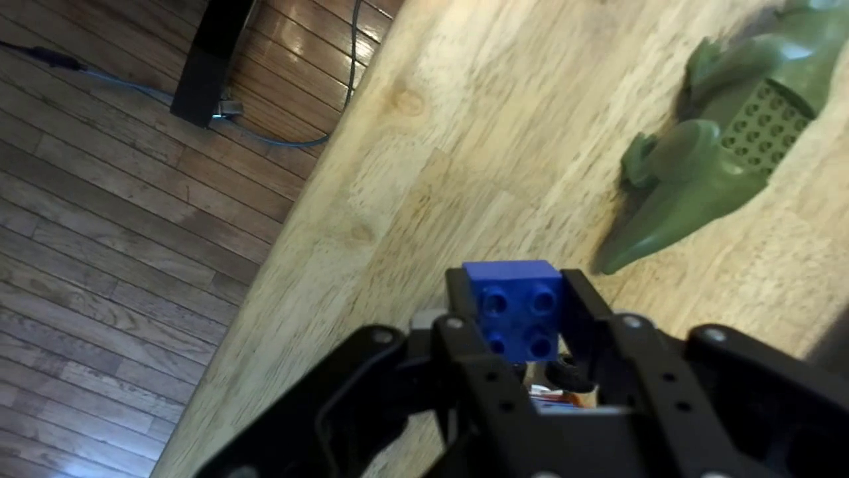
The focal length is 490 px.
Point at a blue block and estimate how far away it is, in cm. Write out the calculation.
Location: (517, 286)
Endpoints: (512, 261), (515, 362)
Span in the image = √((515 - 512)² + (362 - 261)²) = 101 px
Real span ≈ 3.4 cm
Distance = focal length × real span / span in the image = 490 × 3.4 / 101 = 16.5 cm
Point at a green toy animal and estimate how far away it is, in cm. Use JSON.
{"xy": [759, 85], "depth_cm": 20.4}
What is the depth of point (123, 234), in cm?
109.4
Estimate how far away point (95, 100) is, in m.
1.020
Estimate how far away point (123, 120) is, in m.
1.036
